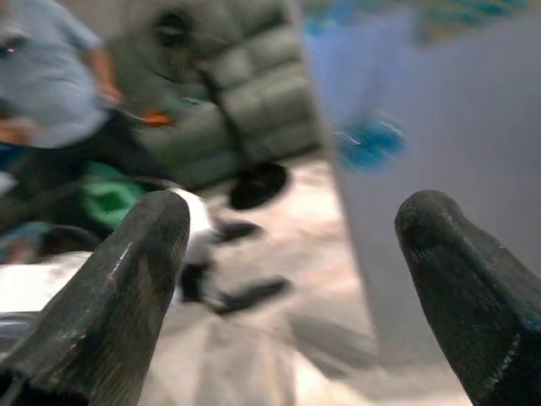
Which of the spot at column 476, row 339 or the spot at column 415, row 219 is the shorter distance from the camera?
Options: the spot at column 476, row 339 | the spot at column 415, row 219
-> the spot at column 476, row 339
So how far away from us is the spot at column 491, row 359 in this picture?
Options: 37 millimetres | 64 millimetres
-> 64 millimetres
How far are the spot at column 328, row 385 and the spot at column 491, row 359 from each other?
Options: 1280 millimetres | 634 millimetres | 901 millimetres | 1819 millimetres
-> 901 millimetres
